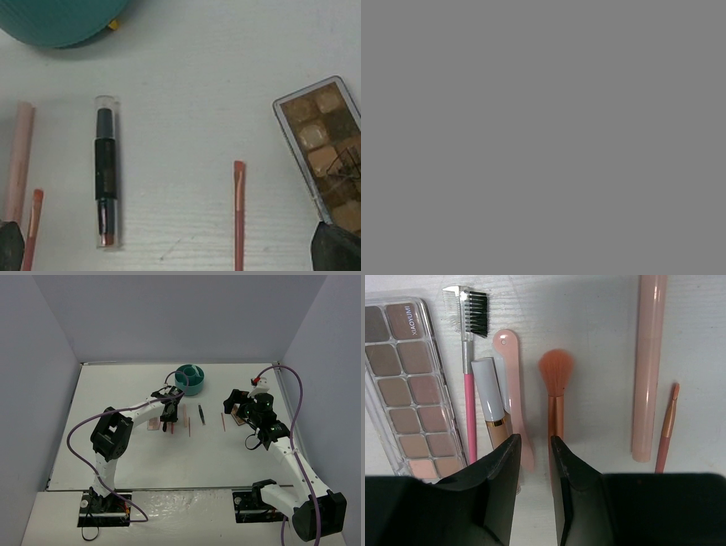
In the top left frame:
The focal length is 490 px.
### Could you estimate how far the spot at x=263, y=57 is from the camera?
38.1 cm.

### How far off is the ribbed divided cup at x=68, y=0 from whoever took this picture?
36.0 cm.

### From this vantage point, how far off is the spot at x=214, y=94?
38.2 cm.

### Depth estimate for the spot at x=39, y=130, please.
41.3 cm.

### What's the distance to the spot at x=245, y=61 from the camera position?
38.4 cm.

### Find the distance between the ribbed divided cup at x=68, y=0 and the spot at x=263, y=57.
15.3 cm.

